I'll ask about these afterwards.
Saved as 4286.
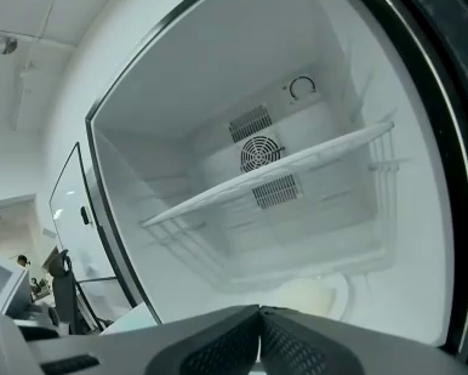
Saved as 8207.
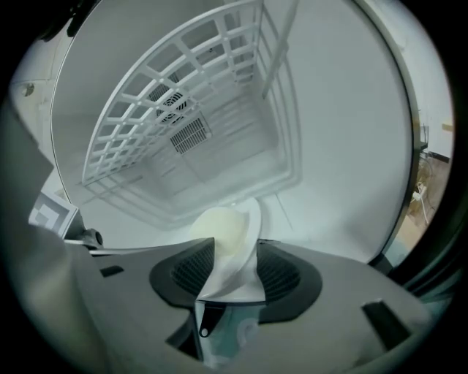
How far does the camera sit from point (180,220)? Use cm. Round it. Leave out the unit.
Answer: 28
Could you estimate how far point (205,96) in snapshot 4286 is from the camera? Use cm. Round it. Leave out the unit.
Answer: 32
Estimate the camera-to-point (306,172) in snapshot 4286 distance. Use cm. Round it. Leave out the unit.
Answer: 31
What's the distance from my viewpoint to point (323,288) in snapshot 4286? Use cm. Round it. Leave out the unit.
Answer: 20
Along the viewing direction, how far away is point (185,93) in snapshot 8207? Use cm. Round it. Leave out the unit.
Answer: 11
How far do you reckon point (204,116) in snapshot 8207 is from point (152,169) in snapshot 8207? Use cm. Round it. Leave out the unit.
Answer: 19
